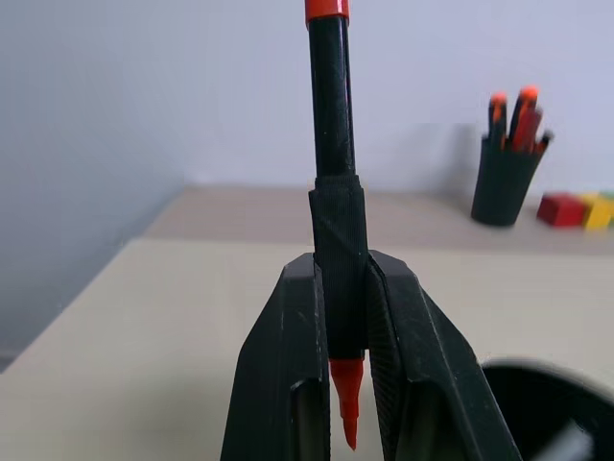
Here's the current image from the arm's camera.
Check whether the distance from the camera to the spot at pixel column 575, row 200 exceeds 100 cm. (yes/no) no
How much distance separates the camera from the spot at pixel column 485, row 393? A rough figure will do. 6 cm
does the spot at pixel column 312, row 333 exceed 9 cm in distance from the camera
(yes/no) no
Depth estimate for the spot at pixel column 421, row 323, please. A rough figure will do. 7 cm
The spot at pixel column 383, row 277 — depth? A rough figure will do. 8 cm
